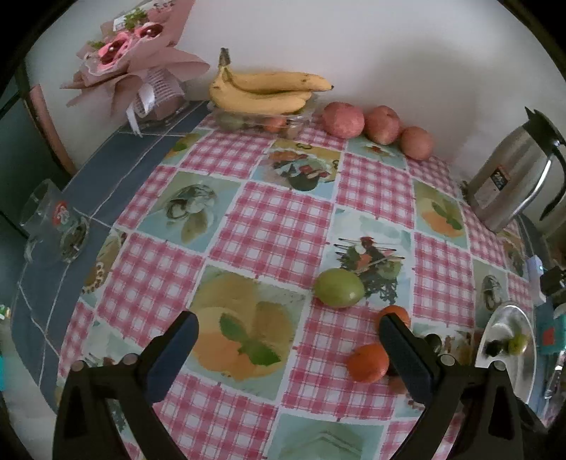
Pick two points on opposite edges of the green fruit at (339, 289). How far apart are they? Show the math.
Physical size ≈ 3.9 cm
Opposite edges: (339, 268), (339, 308)
Size in the image = 308 − 268 = 40 px
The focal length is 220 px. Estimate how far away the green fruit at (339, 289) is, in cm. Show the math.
Depth = focal length × physical size / size in the image = 220 × 3.9 / 40 = 21.4 cm
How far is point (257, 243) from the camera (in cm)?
25.3
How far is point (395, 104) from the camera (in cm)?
33.4
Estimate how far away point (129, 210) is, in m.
0.264
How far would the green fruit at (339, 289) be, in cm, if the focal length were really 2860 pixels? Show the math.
Depth = focal length × physical size / size in the image = 2860 × 3.9 / 40 = 278.9 cm
